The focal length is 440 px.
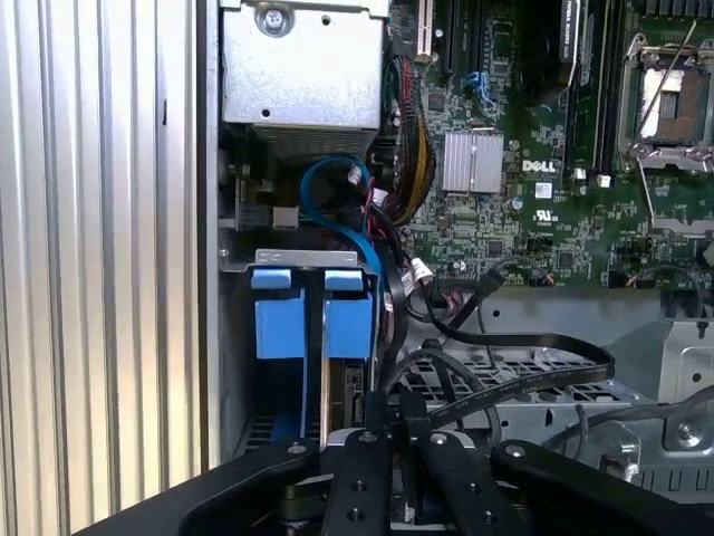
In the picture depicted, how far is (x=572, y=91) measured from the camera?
1.060 ft

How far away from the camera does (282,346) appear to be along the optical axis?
0.193 meters

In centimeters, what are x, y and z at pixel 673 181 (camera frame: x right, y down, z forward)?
(24.7, -7.2, 34.2)

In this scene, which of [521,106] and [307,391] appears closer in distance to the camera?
[307,391]

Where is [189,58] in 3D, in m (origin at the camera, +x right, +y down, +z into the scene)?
(-0.125, -0.158, 0.323)

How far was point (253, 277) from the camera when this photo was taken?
0.604 feet

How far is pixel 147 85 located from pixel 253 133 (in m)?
0.188

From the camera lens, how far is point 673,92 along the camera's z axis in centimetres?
33.2

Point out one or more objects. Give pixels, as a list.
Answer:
- black flat disk wire [522, 340]
- blue cable [307, 194]

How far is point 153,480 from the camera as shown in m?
0.353

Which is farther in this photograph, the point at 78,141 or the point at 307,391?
the point at 78,141

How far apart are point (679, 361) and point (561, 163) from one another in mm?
158

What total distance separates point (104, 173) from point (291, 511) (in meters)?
0.311

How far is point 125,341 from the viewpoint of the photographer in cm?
33.9

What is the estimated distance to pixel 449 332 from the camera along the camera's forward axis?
336 mm

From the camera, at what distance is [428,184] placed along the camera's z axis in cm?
25.8

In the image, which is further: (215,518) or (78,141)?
(78,141)

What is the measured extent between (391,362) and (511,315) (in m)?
0.152
